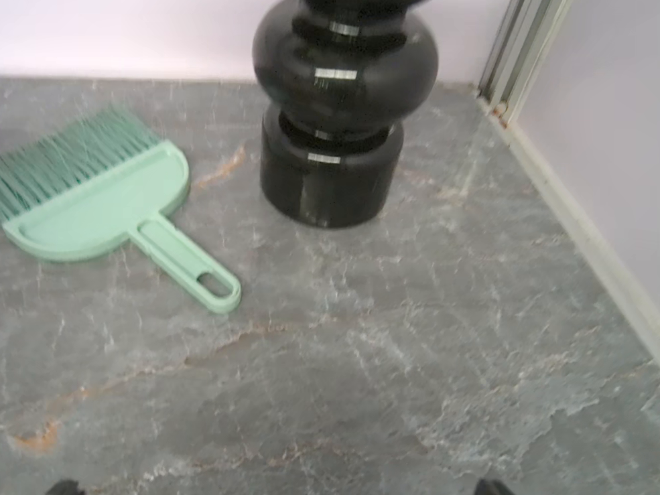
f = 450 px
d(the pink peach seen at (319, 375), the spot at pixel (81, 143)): no pink peach visible
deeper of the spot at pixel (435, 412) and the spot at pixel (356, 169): the spot at pixel (356, 169)
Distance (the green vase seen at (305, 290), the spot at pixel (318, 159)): not in frame
